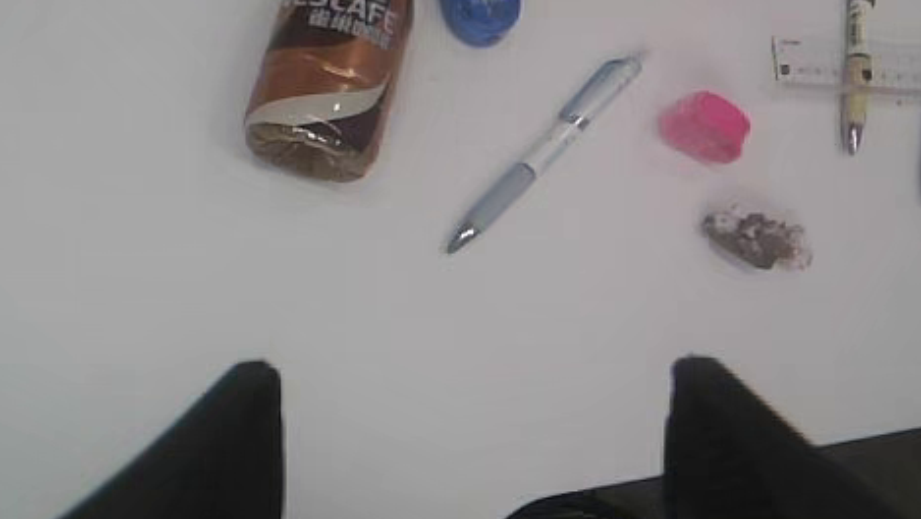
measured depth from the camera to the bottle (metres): 0.394
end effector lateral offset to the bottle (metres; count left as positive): +0.055
